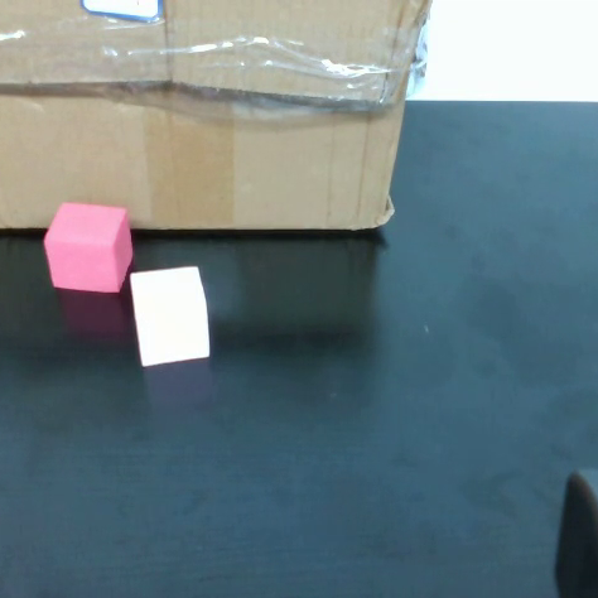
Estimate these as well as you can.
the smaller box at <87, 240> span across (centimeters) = 5.3
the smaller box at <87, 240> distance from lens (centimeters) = 44.2
